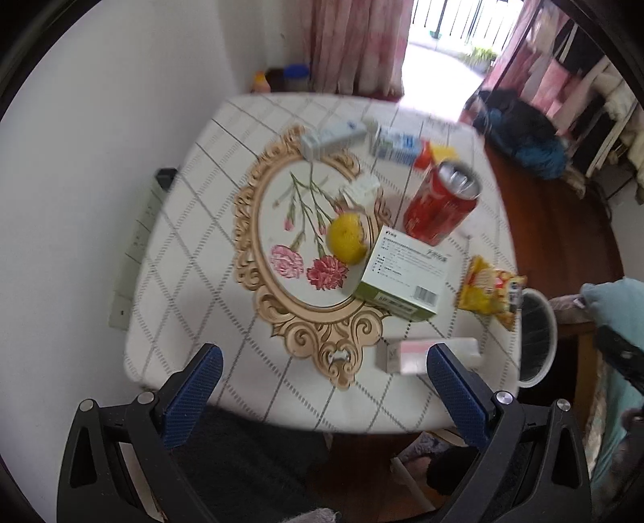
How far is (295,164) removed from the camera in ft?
1.121

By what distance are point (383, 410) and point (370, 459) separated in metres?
0.519

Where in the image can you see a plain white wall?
(101, 121)

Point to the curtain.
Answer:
[354, 44]

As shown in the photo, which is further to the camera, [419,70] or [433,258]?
[419,70]

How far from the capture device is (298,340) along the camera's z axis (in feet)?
0.869

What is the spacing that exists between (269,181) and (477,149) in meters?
0.407

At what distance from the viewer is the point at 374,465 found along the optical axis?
0.563m

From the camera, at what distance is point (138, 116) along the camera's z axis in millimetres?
364

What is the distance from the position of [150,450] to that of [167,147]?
72.8 centimetres

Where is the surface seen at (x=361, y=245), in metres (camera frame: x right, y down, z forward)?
(0.042, -0.031, 0.277)

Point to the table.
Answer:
[169, 306]

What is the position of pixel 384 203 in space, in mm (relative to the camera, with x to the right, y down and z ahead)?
(83, -96, 325)

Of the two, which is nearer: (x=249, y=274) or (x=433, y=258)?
(x=433, y=258)

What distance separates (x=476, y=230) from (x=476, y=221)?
0.016m

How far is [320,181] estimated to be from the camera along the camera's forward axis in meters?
0.332

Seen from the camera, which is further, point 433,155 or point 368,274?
point 433,155

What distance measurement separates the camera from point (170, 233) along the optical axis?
30.0cm

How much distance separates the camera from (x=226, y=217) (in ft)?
1.015

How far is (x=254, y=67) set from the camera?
88.3cm
